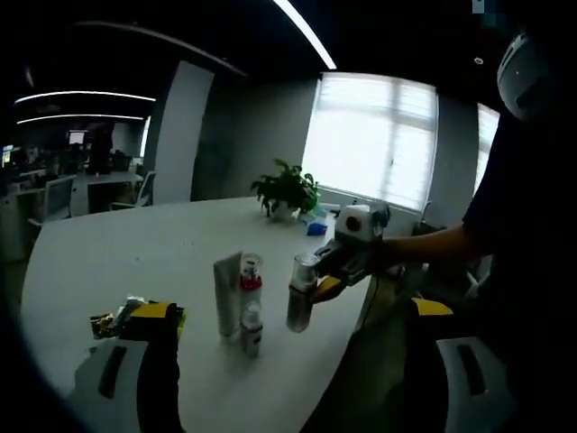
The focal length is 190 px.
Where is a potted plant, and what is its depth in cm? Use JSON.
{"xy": [287, 191], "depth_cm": 107.3}
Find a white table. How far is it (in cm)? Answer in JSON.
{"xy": [135, 253], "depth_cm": 45.9}
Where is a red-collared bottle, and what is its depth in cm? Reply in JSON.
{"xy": [251, 274], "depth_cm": 29.8}
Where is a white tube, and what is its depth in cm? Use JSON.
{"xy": [227, 294], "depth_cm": 25.3}
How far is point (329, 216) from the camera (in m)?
1.569
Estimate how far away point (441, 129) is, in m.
1.681
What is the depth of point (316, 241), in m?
0.918
